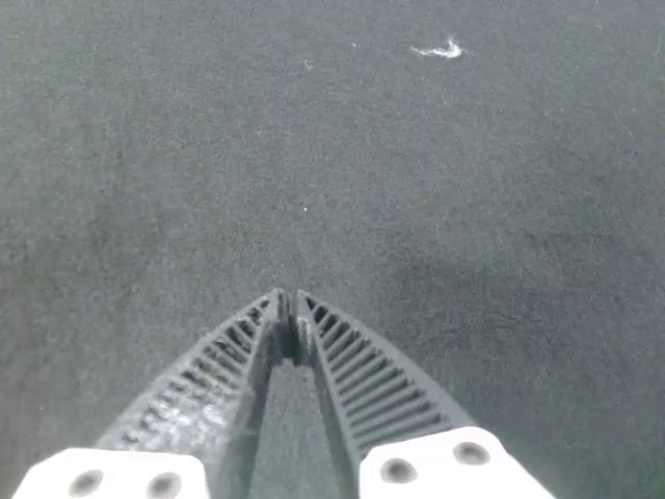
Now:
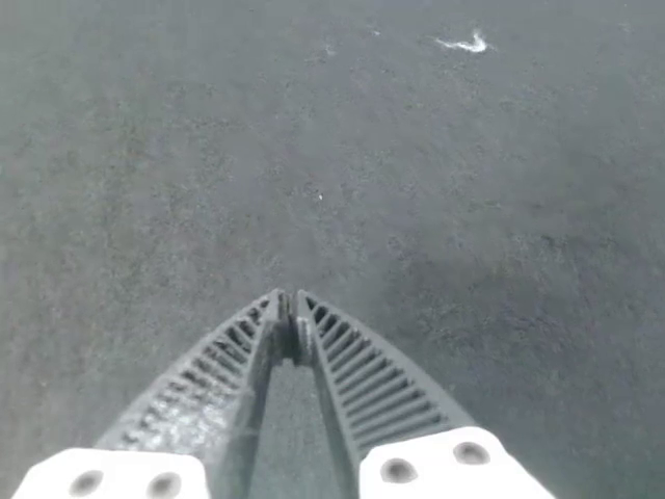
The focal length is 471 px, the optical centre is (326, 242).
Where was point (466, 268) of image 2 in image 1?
[450, 270]
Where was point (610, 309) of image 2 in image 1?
[595, 302]
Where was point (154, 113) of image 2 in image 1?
[139, 136]
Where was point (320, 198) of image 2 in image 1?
[305, 210]
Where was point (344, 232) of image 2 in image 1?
[330, 241]
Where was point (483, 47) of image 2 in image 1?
[458, 52]
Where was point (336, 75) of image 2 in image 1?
[315, 88]
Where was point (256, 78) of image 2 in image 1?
[237, 96]
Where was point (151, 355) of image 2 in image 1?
[145, 374]
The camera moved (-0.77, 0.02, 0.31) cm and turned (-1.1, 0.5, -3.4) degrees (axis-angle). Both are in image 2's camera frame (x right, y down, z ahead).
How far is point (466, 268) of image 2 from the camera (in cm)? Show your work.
In image 1: (450, 270)
Lens distortion: small
Without the rotation = (450, 270) rotated by (1.1, -0.5, 3.4) degrees = (444, 268)
Parallax in x = 444 − 466 = -22 px
Pixels from centre = 444 − 326 = 118 px
Depth = (focal length × move right − pixels from centre × move ahead) / parallax = (471 × (-0.77) − 118 × 0.31) / (-22) = (-362.67 − 36.58) / (-22) = -399.25 / (-22) = 18.1 cm
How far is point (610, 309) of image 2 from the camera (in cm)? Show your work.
In image 1: (595, 302)
Lens distortion: small
Without the rotation = (595, 302) rotated by (1.1, -0.5, 3.4) degrees = (585, 308)
Parallax in x = 585 − 610 = -25 px
Pixels from centre = 585 − 326 = 259 px
Depth = (focal length × move right − pixels from centre × move ahead) / parallax = (471 × (-0.77) − 259 × 0.31) / (-25) = (-362.67 − 80.29) / (-25) = -442.96 / (-25) = 17.7 cm
